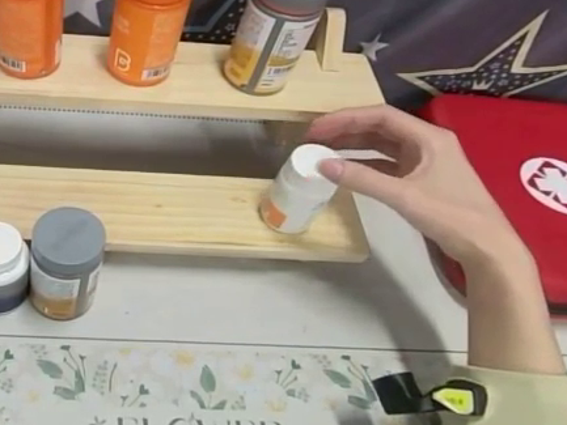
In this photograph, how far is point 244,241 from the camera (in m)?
0.537

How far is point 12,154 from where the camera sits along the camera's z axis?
58.2 centimetres

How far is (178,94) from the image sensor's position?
496mm

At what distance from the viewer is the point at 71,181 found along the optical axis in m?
0.508

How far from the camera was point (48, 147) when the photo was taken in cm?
59.5

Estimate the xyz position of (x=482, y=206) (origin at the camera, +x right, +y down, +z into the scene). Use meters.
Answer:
(0.122, -0.006, 0.463)

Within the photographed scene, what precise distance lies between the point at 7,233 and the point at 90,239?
0.061m

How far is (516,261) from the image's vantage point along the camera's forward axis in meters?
0.460

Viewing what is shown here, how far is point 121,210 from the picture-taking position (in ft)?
1.664

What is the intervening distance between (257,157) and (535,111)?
0.925ft

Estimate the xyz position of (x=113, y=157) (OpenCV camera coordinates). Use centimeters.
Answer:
(-16.3, -5.9, 60.9)

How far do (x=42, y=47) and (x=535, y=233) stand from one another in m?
0.454

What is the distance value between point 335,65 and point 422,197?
0.159m

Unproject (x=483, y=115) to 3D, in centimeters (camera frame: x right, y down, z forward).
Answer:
(19.2, -11.1, 70.8)

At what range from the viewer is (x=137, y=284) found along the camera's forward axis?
1.749 ft

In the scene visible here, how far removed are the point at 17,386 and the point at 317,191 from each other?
0.274 metres

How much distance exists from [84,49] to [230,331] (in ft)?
0.914

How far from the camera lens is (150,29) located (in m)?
0.425
